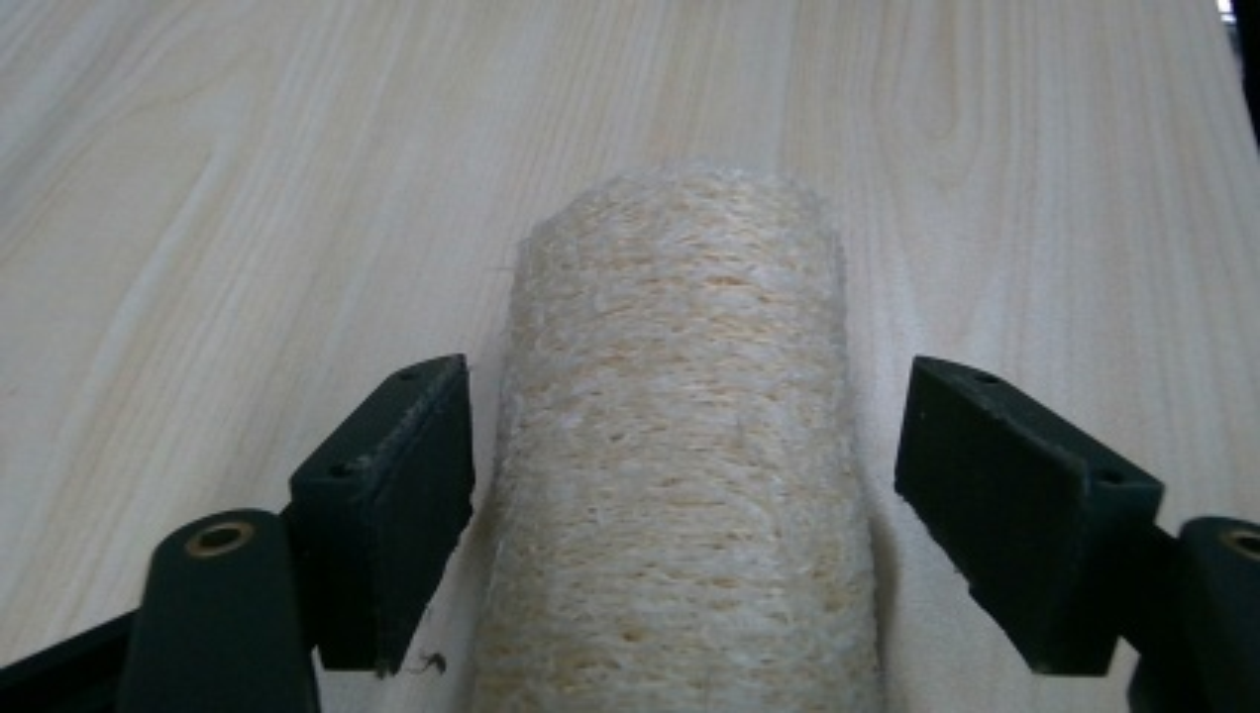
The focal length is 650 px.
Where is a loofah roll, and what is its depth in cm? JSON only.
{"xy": [679, 601], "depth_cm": 6.1}
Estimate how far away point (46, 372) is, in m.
0.121
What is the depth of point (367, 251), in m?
0.133
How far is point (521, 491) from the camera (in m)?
0.073
